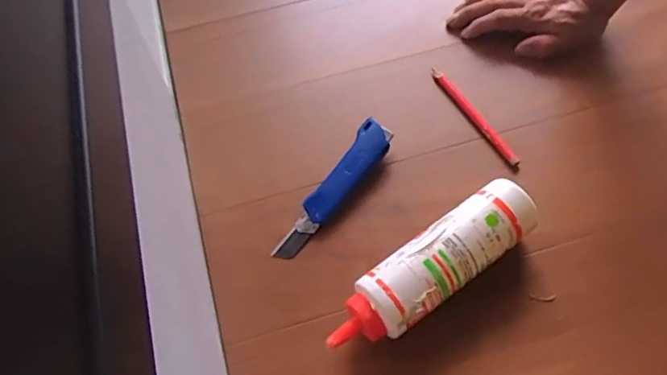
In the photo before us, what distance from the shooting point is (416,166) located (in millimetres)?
559

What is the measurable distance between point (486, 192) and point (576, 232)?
0.107 metres

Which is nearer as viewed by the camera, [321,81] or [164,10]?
[321,81]

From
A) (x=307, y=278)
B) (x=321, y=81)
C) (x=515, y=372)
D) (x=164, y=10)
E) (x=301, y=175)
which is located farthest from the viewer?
(x=164, y=10)

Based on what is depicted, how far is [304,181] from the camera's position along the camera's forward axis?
1.835 ft

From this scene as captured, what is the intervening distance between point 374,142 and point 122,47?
280 millimetres

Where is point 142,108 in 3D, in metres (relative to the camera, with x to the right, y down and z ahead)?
(-0.205, -0.085, 0.578)

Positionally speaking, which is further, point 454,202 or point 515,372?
point 454,202

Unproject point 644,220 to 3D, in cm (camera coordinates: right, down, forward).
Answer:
(29.8, 3.2, 51.8)

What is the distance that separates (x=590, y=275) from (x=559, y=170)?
11.7 cm

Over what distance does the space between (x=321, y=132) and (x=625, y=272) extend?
12.85 inches

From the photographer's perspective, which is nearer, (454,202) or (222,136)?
(454,202)

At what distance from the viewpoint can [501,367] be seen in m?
0.454

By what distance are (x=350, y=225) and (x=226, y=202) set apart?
0.423 ft

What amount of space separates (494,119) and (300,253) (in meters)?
0.252

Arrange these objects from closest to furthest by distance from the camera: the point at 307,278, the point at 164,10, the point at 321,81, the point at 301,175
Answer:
1. the point at 307,278
2. the point at 301,175
3. the point at 321,81
4. the point at 164,10

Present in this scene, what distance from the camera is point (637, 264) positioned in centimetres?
49.2

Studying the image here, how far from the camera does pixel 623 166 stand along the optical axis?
0.554 m

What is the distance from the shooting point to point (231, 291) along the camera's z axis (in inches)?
19.78

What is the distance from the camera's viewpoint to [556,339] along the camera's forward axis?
1.521ft

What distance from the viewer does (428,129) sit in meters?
0.583

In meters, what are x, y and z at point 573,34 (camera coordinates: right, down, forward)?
(0.270, -0.173, 0.610)

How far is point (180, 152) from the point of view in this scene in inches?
23.51
